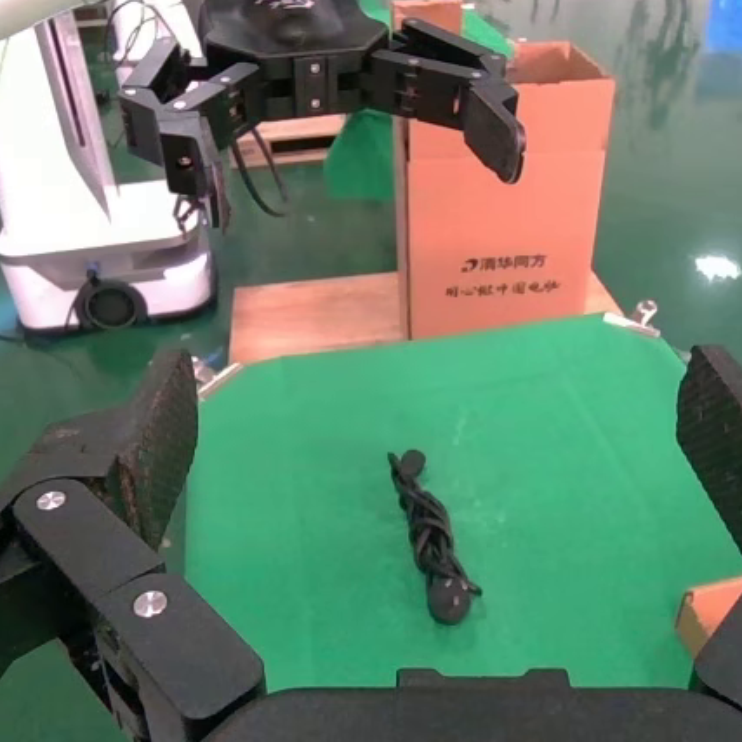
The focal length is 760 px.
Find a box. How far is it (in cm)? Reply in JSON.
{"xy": [494, 237], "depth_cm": 160.1}
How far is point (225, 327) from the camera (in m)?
2.246
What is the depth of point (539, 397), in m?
0.887
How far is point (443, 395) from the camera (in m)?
0.894
